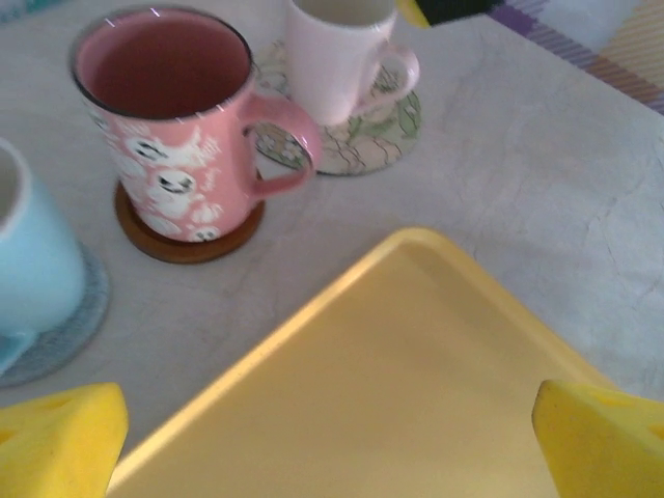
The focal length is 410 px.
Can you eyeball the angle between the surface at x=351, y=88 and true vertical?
11°
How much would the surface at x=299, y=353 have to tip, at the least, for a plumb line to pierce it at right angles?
0°
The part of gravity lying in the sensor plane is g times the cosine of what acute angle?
60°
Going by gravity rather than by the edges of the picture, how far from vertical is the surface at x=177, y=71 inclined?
31°
